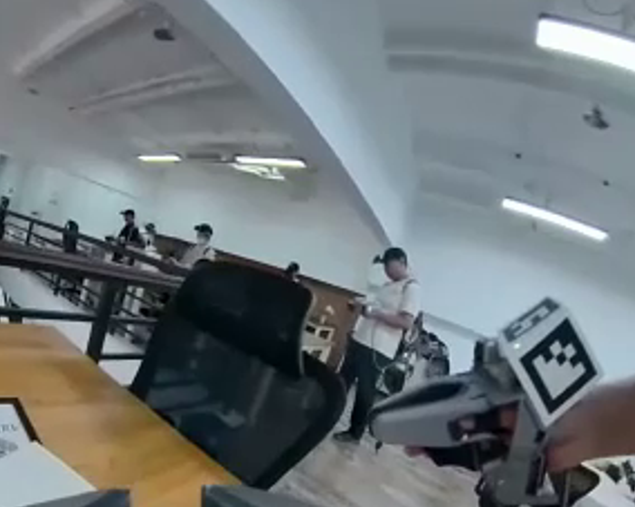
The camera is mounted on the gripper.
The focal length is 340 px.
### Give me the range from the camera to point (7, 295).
12.2 ft

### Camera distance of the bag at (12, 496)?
0.7 ft

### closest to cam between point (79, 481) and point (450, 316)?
point (79, 481)

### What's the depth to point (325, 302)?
18.4 ft

